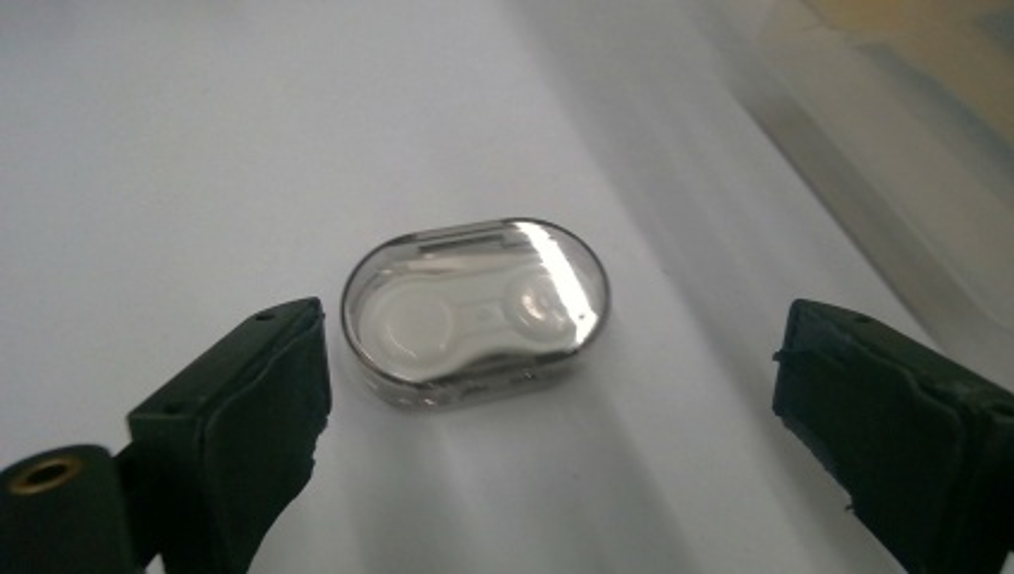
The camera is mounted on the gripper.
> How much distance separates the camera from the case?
Around 5.3 in.
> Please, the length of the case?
Around 2.7 in.
